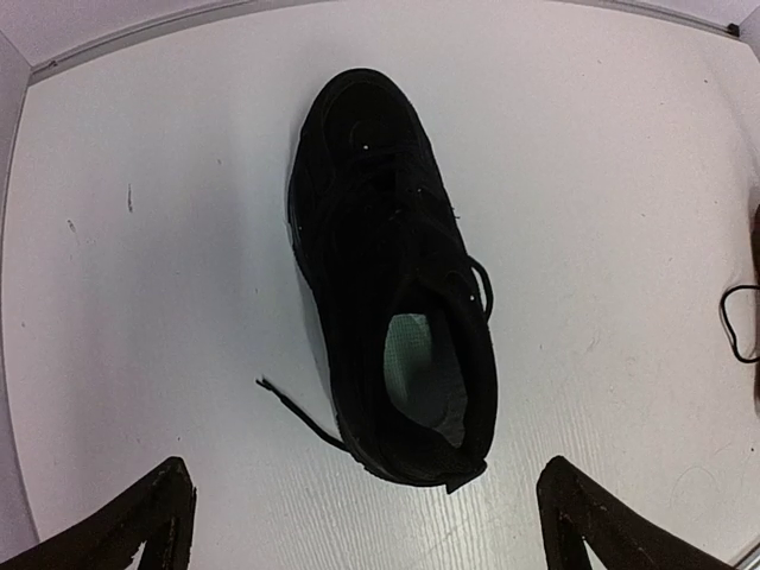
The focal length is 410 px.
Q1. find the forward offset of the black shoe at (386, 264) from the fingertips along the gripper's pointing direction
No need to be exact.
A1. Still 11 cm.

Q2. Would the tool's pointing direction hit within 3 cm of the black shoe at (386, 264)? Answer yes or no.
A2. Yes.

